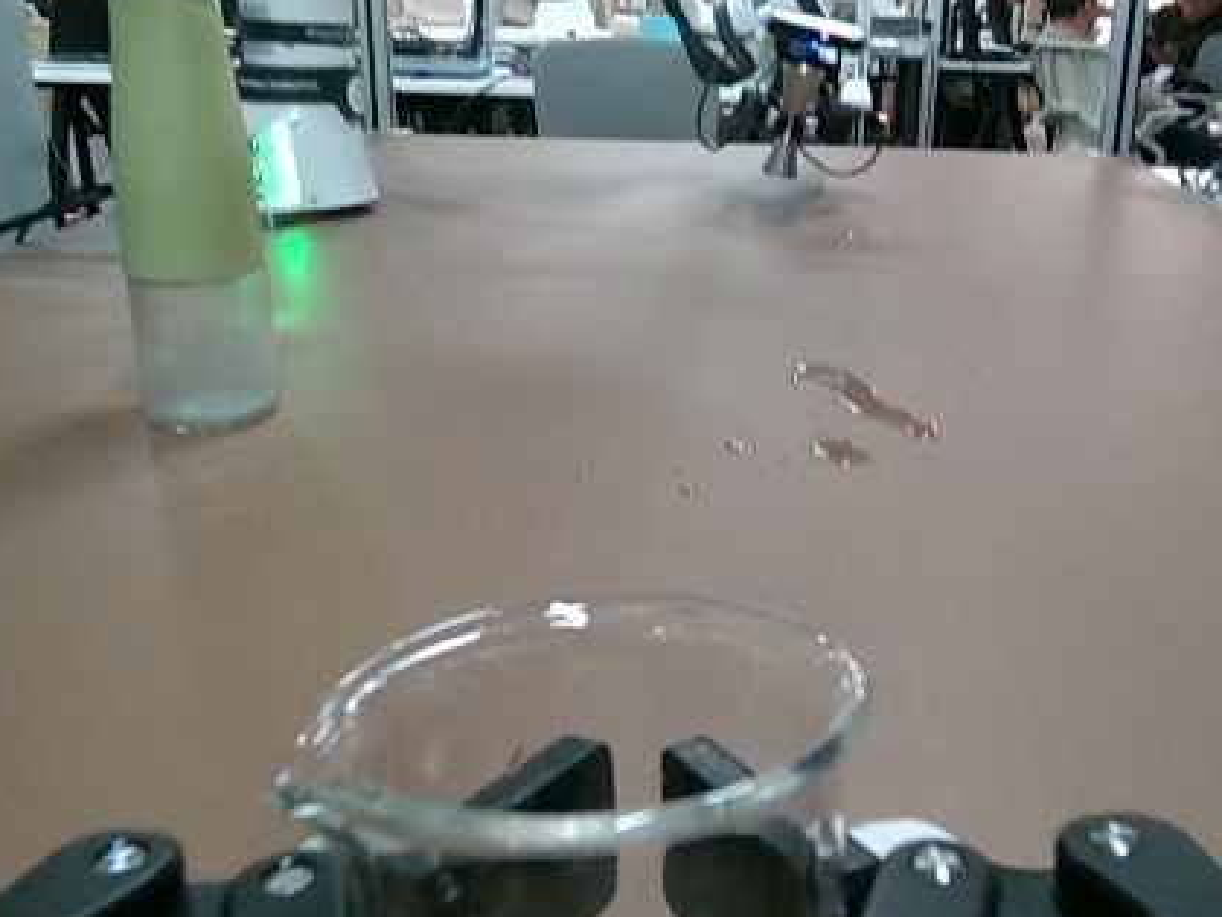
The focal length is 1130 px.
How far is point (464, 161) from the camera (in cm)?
156.5
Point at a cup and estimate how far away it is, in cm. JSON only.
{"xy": [574, 796], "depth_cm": 13.8}
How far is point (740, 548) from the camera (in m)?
0.503
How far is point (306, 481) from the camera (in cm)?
55.9
